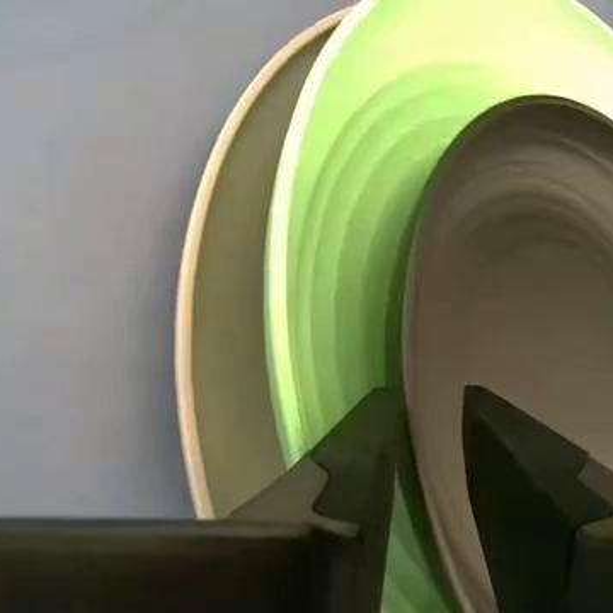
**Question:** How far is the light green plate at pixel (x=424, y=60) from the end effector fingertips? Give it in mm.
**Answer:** 113 mm

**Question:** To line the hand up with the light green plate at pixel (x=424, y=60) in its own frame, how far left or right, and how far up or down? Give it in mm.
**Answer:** right: 5 mm, up: 70 mm

